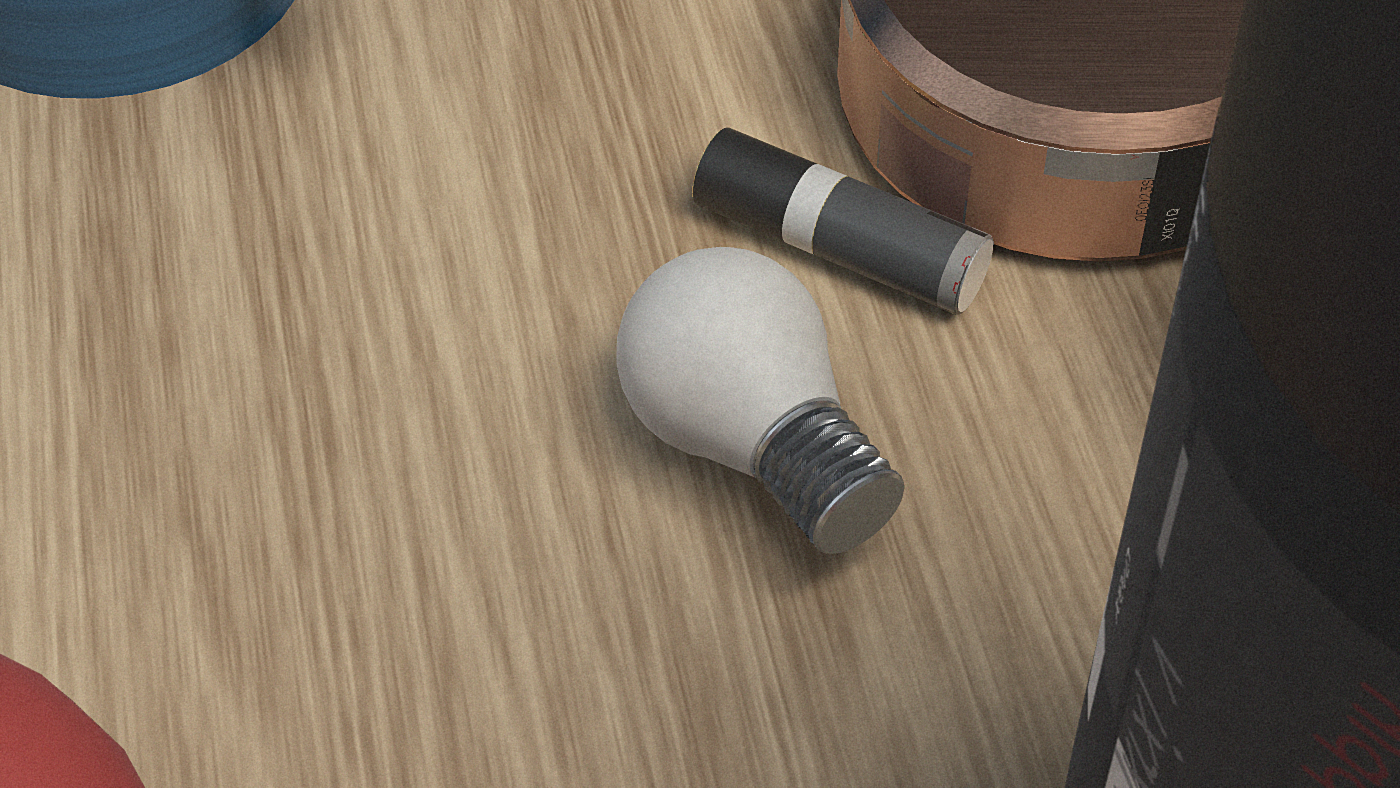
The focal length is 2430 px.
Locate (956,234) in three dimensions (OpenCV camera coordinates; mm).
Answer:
(42, -26, 395)

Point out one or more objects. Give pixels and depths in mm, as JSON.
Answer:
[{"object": "battery", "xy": [843, 220], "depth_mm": 399}]

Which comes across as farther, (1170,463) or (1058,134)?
(1058,134)

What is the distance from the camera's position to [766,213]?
1.327 feet

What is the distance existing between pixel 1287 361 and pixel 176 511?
22.7 cm

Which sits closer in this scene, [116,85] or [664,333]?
[664,333]

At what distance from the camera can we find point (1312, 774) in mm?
221

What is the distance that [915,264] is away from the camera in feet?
1.30

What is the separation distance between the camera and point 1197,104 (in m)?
0.38

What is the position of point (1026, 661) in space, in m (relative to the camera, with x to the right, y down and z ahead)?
(0.049, 0.040, 0.362)

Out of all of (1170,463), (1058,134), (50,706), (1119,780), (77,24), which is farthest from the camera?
(77,24)

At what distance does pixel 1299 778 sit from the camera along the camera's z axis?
0.22m

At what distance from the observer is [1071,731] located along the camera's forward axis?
1.164 feet

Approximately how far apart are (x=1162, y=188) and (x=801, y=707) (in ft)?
0.34

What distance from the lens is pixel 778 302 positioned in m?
0.36

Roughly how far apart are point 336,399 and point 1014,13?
0.13 m

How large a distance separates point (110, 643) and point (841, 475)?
0.371 ft

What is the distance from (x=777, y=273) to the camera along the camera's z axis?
0.37 m
